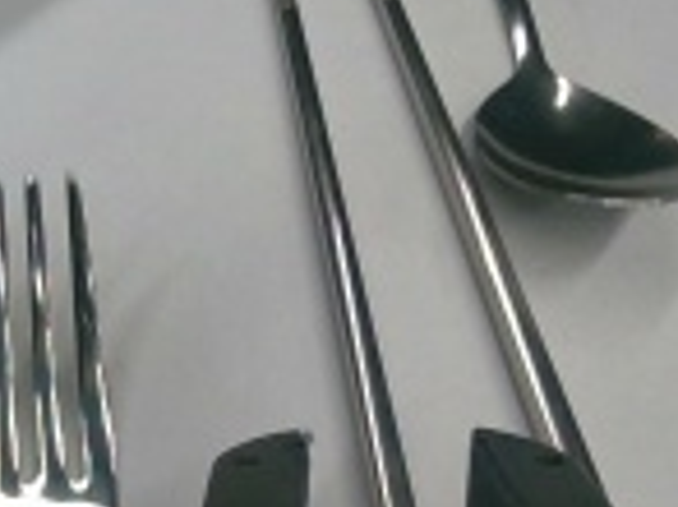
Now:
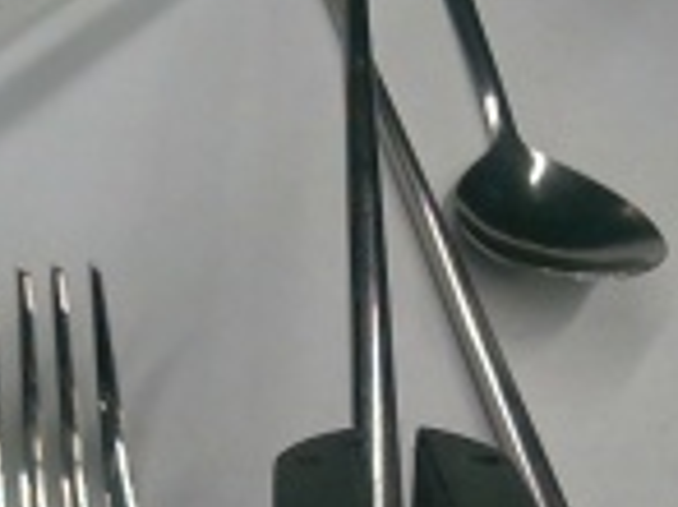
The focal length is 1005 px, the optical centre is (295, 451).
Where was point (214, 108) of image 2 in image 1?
[217, 27]
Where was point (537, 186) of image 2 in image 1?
[564, 113]
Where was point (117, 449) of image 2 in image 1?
[95, 379]
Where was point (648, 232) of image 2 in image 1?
out of view
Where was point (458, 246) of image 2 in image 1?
[477, 175]
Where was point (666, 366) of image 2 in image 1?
out of view
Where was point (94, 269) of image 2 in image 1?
[80, 190]
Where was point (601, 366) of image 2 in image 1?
[630, 306]
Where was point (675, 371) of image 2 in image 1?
out of view
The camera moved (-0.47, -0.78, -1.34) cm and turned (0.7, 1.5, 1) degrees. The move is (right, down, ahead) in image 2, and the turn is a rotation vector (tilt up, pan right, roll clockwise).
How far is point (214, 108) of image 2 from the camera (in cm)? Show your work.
Same point in image 1: (217, 27)
Lens distortion: small
With the camera's turn undone = (217, 27) rotated by (-0.7, -1.5, -1) degrees = (184, 42)
Parallax in y = 42 - 108 = -66 px
Pixels from centre = 42 - 451 = -409 px
Depth = (focal length * move down - pixels from centre * move ahead) / parallax = (1005 * (-0.78) - (-409) * (-1.34)) / (-66) = (-783.9 - 548.06) / (-66) = -1331.96 / (-66) = 20.2 cm
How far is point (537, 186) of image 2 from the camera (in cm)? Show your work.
Same point in image 1: (564, 113)
Lens distortion: small
With the camera's turn undone = (564, 113) rotated by (-0.7, -1.5, -1) degrees = (529, 124)
Parallax in y = 124 - 186 = -62 px
Pixels from centre = 124 - 451 = -327 px
Depth = (focal length * move down - pixels from centre * move ahead) / parallax = (1005 * (-0.78) - (-327) * (-1.34)) / (-62) = (-783.9 - 438.18) / (-62) = -1222.08 / (-62) = 19.7 cm
